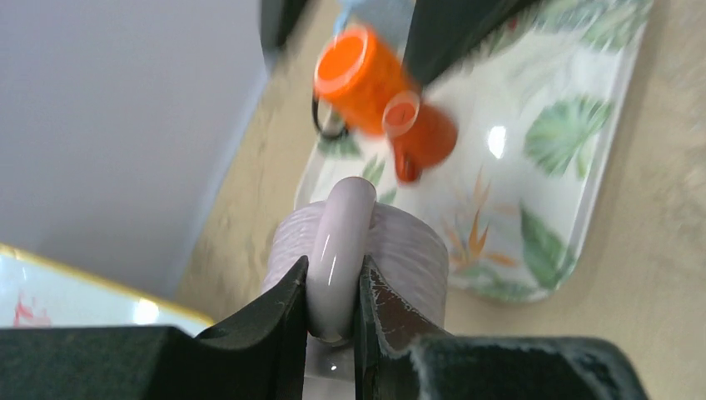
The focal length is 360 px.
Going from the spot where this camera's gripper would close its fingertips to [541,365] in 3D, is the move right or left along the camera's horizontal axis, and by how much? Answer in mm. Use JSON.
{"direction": "right", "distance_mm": 24}

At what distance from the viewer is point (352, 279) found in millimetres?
115

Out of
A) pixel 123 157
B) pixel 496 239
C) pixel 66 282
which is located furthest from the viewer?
pixel 123 157

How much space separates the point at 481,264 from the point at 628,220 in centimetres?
10.4

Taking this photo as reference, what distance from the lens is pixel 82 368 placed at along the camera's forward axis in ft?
0.10

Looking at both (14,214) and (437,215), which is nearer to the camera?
(437,215)

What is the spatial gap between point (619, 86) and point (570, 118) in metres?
0.04

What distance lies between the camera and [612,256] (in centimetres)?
24.2

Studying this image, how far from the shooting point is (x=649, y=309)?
0.22 metres

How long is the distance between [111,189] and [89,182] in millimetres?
28

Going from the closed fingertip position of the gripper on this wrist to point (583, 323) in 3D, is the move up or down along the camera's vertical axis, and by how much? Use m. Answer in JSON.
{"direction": "down", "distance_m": 0.056}

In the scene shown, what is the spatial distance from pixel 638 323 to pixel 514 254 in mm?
86

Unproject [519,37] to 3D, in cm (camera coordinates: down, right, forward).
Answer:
(-15.7, 15.3, 33.7)

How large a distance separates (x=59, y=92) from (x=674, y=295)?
0.65m

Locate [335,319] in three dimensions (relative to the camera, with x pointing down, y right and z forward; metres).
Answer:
(0.028, -0.006, 0.085)

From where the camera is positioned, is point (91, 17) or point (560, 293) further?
point (91, 17)

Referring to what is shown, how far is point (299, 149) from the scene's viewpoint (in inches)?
19.70

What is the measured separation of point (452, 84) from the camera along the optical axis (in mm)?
367

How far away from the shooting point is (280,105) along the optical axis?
57.1 centimetres

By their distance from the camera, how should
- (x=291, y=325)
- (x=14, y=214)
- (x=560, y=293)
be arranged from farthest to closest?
(x=14, y=214) > (x=560, y=293) > (x=291, y=325)

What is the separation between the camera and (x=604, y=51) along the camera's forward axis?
28.7 centimetres

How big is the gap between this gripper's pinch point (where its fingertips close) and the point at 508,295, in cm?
17.7

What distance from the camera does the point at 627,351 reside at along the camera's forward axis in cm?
22.1

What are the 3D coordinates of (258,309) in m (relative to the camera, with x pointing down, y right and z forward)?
(0.026, -0.024, 0.086)

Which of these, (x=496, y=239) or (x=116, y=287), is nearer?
(x=496, y=239)

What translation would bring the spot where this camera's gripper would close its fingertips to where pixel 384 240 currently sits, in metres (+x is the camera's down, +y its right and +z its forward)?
(-0.009, 0.019, 0.009)

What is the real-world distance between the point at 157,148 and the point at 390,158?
37.8 centimetres
